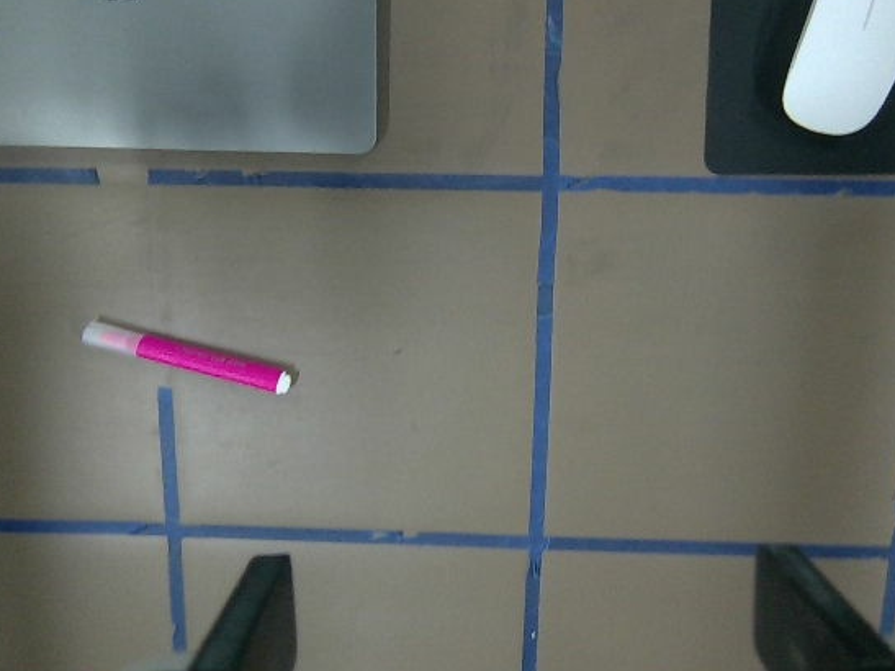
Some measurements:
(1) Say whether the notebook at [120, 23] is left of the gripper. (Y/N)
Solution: Y.
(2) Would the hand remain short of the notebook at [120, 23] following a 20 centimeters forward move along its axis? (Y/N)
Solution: Y.
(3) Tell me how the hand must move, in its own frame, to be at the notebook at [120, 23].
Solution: Left 21.6 centimeters, up 18.4 centimeters and forward 31.2 centimeters.
